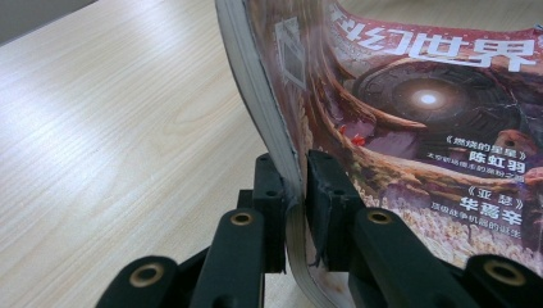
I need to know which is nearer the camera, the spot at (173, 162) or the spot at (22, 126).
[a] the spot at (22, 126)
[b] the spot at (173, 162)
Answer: b
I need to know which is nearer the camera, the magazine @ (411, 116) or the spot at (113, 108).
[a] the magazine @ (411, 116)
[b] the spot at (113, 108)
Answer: a
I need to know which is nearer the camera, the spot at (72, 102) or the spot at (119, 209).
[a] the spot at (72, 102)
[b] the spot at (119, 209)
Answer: b
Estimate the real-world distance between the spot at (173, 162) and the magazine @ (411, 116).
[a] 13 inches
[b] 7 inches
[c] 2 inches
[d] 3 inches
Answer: b
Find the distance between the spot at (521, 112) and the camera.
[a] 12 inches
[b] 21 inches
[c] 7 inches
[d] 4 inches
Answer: c
